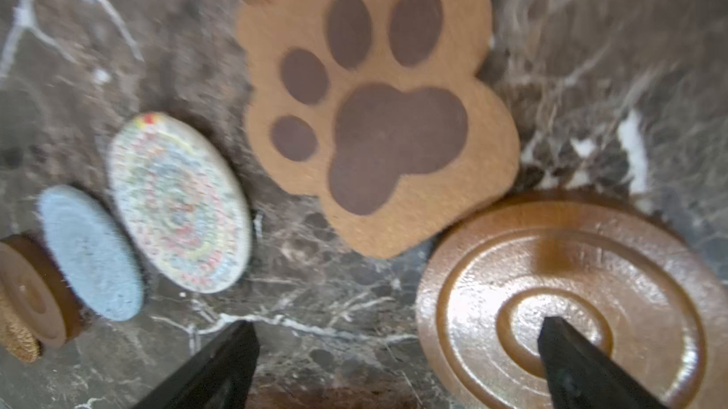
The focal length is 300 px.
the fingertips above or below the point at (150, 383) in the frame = above
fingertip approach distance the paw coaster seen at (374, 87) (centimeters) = 5.3
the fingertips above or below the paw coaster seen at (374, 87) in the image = below
